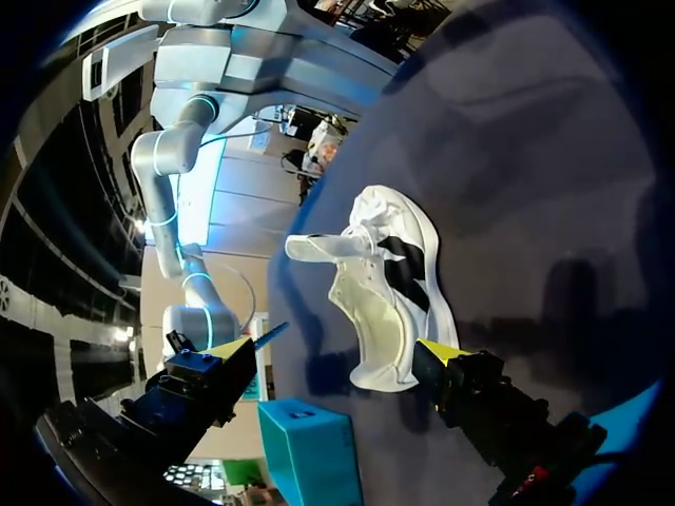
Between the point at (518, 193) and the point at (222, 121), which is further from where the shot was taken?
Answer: the point at (222, 121)
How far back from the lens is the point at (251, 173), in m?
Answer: That's 2.565m.
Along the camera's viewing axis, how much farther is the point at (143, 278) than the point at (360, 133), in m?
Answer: The point at (143, 278) sits 1.139m further back.
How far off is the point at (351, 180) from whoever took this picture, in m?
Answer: I'd estimate 0.480m.
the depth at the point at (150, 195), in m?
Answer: The camera is 0.410m from the point at (150, 195).
